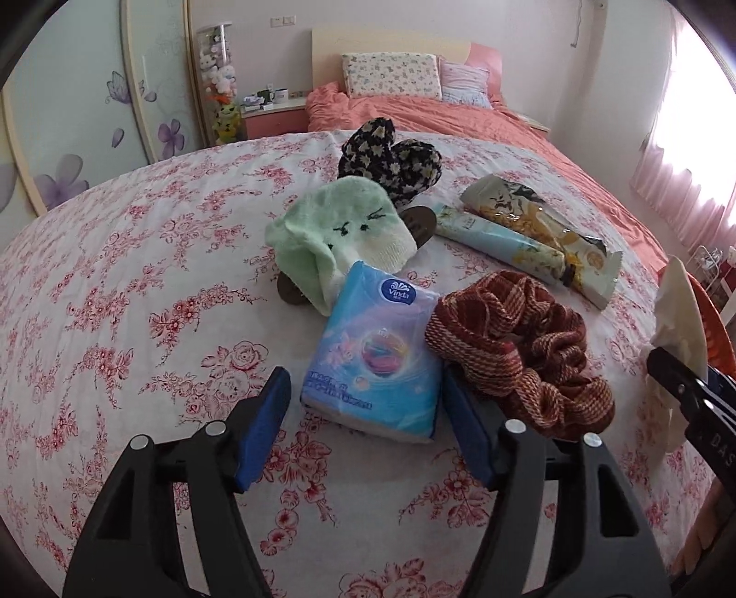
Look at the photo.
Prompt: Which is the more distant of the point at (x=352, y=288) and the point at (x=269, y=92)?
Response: The point at (x=269, y=92).

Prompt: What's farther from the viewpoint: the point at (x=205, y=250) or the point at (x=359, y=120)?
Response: The point at (x=359, y=120).

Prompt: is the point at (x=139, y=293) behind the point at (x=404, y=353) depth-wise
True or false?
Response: True.

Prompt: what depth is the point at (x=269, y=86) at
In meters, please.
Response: Roughly 1.529 m.

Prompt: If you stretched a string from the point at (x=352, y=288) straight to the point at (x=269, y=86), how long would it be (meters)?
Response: Roughly 2.193 m.

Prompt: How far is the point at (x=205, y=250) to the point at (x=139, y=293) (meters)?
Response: Roughly 0.060 m.

